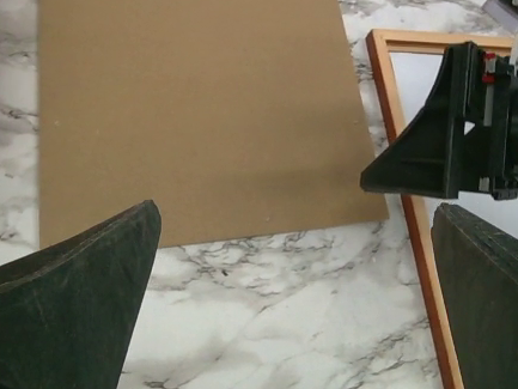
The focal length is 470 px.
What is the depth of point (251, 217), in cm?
41.7
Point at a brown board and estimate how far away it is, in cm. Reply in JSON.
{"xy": [199, 80], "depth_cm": 44.6}
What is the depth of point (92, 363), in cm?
10.4
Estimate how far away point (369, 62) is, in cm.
52.9
